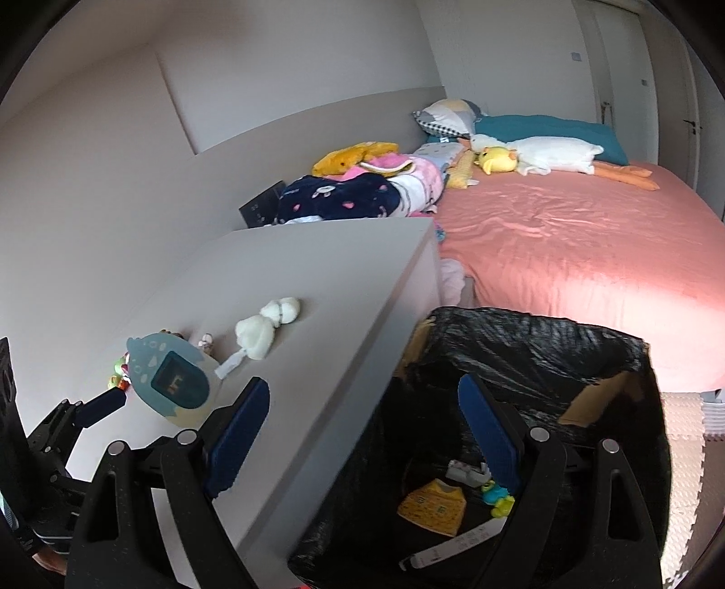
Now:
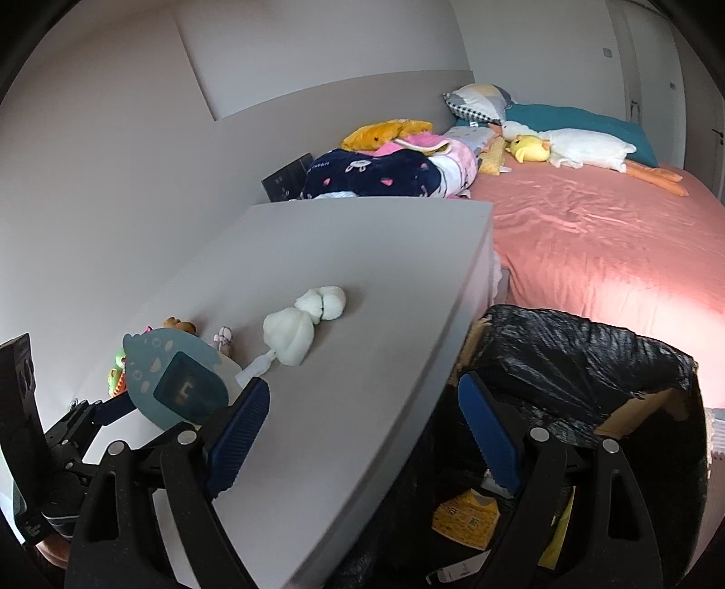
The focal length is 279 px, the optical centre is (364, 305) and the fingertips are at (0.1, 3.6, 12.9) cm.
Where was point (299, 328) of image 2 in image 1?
[262, 331]
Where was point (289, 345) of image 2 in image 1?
[255, 343]
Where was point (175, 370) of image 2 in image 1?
[167, 365]
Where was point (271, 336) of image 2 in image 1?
[241, 338]
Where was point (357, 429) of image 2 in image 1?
[303, 404]
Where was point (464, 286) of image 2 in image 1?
[397, 292]
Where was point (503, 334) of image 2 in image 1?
[448, 332]
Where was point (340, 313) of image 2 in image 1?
[294, 317]
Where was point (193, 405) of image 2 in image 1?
[181, 394]
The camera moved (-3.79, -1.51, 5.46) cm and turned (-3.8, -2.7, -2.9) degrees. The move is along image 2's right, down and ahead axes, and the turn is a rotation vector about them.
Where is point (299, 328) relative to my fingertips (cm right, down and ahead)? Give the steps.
Match in image 1: (262, 331)
Lens distortion: too large to triangulate
Depth by eye ≈ 20.3 cm
Right of the camera ≈ -4.9 cm
Down from the camera ≈ 1.7 cm
Offset = (right, down, depth) − fingertips = (-4.9, 1.7, 20.3) − (0.1, 3.6, 12.9) = (-5.0, -1.9, 7.4) cm
Would closing now pinch that exact spot? no
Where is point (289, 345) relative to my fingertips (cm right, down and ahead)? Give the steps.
Match in image 1: (255, 343)
Lens distortion: small
Without the rotation = (255, 343) rotated by (3.8, 2.7, 2.9) degrees = (269, 319)
Disparity in y = 319 − 345 = -26 px
Pixels from centre = 319 − 305 = 14 px
Depth = (focal length × move down − pixels from centre × move ahead) / disparity = (279 × (-1.51) − 14 × 5.46) / (-26) = (-421.29 − 76.44) / (-26) = -497.73 / (-26) = 19.1 cm
Right of the camera ≈ -5.3 cm
Down from the camera ≈ 2.8 cm
Offset = (right, down, depth) − fingertips = (-5.3, 2.8, 19.1) − (0.1, 3.6, 12.9) = (-5.4, -0.8, 6.2) cm
Would closing now pinch that exact spot? no
